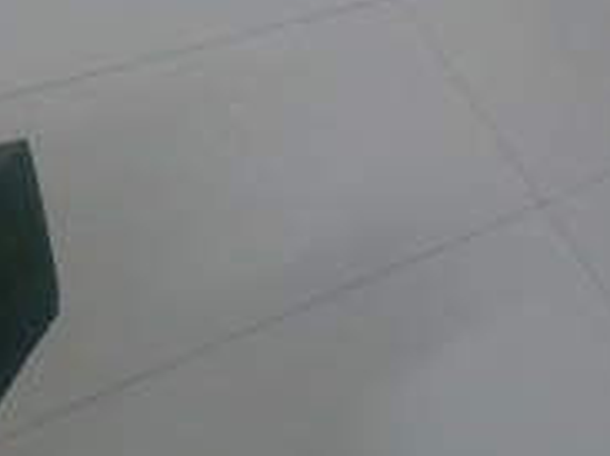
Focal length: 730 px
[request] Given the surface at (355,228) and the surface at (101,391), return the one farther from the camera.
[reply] surface at (355,228)
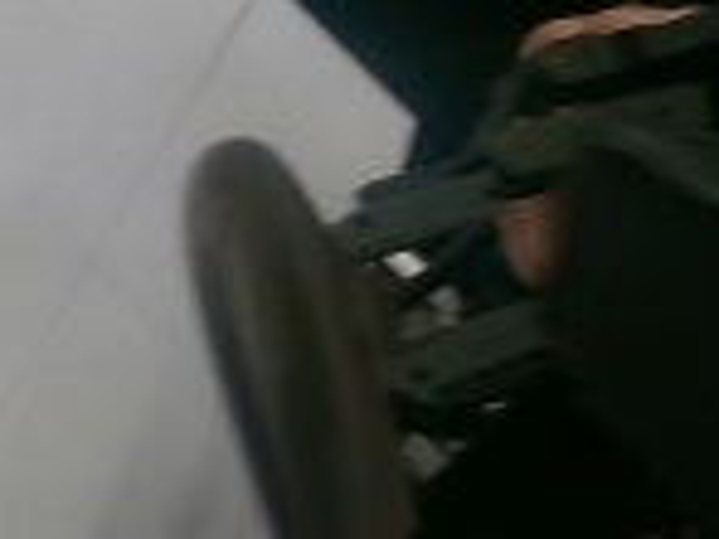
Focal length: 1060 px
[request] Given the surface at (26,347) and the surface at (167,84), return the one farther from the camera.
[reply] surface at (167,84)
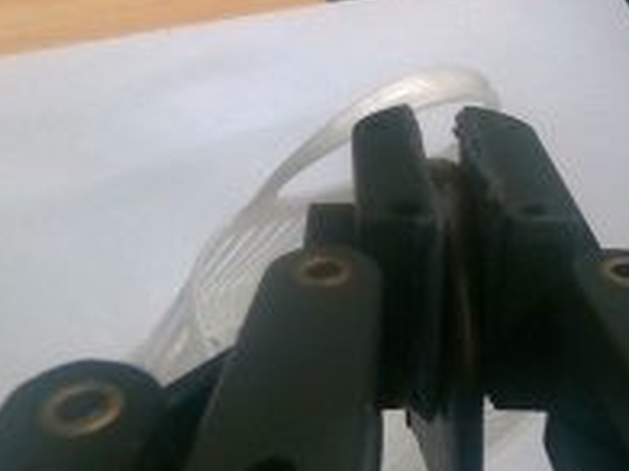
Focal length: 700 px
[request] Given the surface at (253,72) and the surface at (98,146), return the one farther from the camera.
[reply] surface at (253,72)
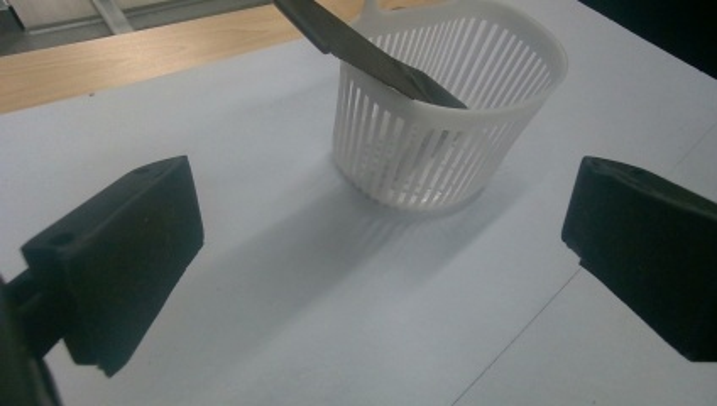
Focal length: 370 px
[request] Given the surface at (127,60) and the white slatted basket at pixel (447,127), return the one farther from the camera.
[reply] surface at (127,60)
